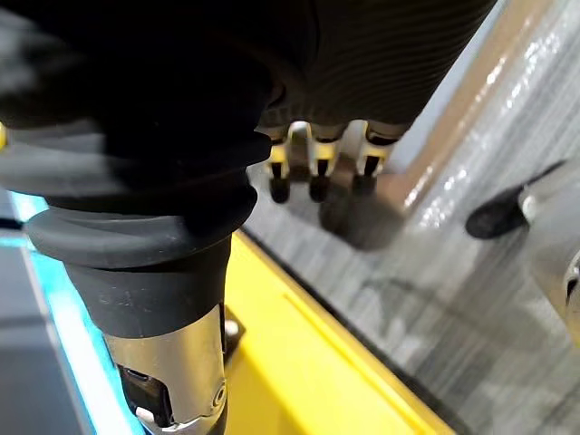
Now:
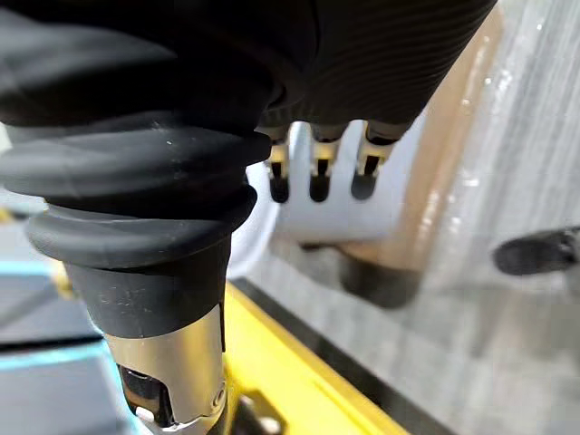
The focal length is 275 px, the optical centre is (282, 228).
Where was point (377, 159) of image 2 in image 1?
on the gripper
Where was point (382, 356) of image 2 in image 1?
[344, 290]
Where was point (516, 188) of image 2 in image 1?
[516, 160]
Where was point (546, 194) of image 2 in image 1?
[541, 171]
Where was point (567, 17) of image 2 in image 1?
out of view
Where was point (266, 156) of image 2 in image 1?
on the gripper
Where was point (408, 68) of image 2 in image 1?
on the gripper
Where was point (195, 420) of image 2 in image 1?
on the gripper
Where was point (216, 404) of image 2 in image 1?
on the gripper
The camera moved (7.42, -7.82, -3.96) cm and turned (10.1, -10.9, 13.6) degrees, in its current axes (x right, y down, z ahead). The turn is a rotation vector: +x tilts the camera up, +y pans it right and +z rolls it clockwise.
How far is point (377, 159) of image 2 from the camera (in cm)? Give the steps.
Match in image 1: it moves with the camera, so can't triangulate
Depth by eye ≈ 13.5 cm
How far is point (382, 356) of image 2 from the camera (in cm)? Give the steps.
Match in image 1: (344, 290)
Lens distortion: small
Without the rotation = (344, 290) rotated by (-10.1, 10.9, -13.6) degrees = (428, 324)
Parallax in x = 428 − 382 = 46 px
Pixels from centre = 428 − 282 = 146 px
Depth = (focal length × move right − pixels from centre × move ahead) ÷ parallax = (275 × 7.42 − 146 × (-3.96)) ÷ 46 = (2040.5 − (-578.16)) ÷ 46 = 2618.66 ÷ 46 = 56.9 cm
